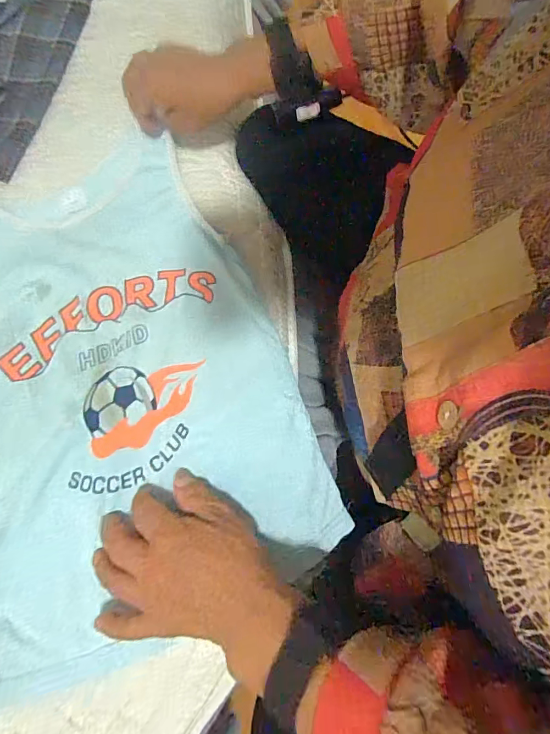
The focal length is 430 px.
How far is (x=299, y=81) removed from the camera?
0.349 metres

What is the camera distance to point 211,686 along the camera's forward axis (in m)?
0.437

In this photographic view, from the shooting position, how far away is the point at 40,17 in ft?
1.615

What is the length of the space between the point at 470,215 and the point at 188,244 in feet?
0.993

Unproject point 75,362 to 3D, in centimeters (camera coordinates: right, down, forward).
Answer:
(-18.6, -1.8, 45.0)

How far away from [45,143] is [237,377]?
357mm

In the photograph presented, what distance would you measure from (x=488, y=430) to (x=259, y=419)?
24.1 cm

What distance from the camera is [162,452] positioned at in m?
0.427

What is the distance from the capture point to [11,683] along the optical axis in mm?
426

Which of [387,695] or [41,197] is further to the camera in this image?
[41,197]

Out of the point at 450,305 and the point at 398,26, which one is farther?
the point at 398,26

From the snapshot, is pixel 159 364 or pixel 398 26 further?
pixel 159 364

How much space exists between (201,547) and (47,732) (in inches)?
8.89

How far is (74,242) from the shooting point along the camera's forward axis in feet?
1.534

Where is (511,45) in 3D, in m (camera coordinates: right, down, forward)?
(0.126, -0.172, 0.184)

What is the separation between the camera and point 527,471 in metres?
0.192

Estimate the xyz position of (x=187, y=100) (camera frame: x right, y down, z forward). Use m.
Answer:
(-0.082, -0.256, 0.374)

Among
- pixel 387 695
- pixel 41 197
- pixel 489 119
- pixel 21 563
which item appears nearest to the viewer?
pixel 489 119

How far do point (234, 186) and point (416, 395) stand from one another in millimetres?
332

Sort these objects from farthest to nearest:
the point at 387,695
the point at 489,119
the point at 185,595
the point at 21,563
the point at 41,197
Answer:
the point at 41,197
the point at 21,563
the point at 185,595
the point at 387,695
the point at 489,119

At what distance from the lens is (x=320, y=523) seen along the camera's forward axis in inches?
16.42

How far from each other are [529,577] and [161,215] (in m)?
0.426

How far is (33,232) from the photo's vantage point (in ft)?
1.554
